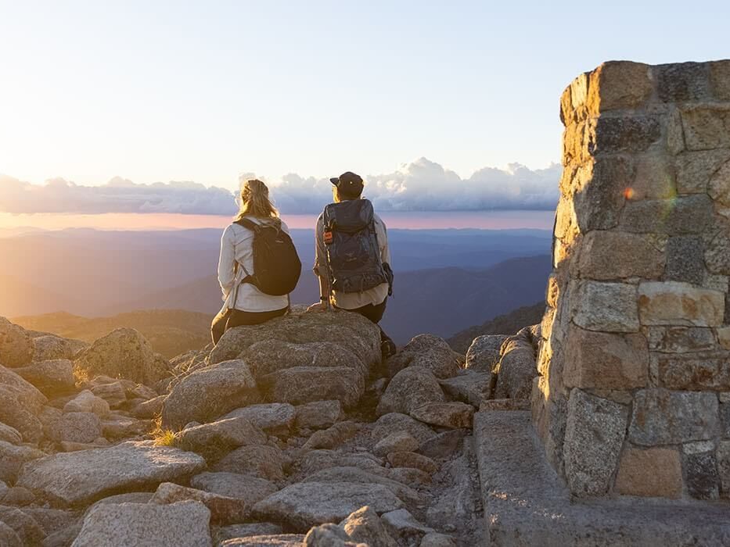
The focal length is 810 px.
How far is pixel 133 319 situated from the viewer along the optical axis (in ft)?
144

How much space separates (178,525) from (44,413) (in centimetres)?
326

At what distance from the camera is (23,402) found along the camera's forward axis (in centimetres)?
711

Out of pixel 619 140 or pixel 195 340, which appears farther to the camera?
pixel 195 340

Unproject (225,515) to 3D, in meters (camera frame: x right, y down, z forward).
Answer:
(-0.85, 1.47, 4.89)

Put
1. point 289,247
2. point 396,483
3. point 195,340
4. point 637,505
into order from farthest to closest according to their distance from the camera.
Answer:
point 195,340 > point 289,247 > point 396,483 > point 637,505

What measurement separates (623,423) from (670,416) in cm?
26

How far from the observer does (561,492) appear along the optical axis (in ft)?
15.6

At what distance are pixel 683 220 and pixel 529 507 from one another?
71.6 inches

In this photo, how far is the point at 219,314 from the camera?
934 centimetres

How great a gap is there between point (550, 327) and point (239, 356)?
12.4ft

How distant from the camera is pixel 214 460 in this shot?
6064 mm

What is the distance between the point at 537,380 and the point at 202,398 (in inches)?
117

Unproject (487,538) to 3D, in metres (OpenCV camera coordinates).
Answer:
(0.70, 1.53, 4.74)

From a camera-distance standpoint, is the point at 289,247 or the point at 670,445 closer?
the point at 670,445

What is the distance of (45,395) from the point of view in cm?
828

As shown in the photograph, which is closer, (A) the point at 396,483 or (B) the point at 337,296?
(A) the point at 396,483

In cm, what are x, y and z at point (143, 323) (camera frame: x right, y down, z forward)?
(-1183, 266, 4282)

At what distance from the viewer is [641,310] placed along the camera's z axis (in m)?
4.66

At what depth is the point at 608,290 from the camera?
4.67m

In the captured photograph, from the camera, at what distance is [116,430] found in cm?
718

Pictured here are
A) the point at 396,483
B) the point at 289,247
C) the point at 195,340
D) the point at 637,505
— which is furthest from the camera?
the point at 195,340

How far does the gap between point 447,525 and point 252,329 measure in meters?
4.25
